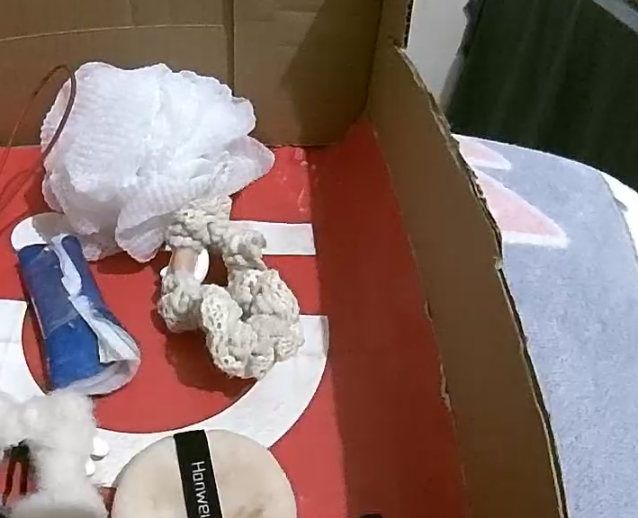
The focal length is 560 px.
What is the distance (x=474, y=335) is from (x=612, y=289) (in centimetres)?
16.6

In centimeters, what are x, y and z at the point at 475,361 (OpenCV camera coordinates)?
(4.5, 2.6, 15.1)

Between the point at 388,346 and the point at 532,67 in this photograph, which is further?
the point at 532,67

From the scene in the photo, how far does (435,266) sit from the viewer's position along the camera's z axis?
0.614 feet

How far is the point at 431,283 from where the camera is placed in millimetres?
190

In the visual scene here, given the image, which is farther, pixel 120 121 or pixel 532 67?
pixel 532 67

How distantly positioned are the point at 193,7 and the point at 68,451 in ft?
0.673

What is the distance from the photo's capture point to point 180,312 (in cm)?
19.1

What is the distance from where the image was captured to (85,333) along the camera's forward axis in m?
0.173

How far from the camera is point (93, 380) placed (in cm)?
16.7

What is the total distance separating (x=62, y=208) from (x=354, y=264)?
12.0cm

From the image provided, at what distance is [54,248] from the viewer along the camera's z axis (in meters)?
0.202

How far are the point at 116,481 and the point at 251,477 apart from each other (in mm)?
40

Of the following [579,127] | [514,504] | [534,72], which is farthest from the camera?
[534,72]

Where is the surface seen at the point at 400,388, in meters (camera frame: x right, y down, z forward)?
(0.028, 0.042, 0.183)

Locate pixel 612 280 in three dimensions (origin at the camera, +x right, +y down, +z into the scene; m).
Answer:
(0.163, 0.003, 0.277)

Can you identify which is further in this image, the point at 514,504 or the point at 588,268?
the point at 588,268

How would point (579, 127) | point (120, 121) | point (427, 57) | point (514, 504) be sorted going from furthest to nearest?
point (427, 57) → point (579, 127) → point (120, 121) → point (514, 504)

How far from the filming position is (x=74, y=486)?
5.32 inches

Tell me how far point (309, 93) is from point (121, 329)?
164 mm

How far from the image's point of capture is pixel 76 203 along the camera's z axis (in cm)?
19.9

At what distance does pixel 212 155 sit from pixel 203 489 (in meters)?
0.121

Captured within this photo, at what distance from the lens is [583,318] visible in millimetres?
250
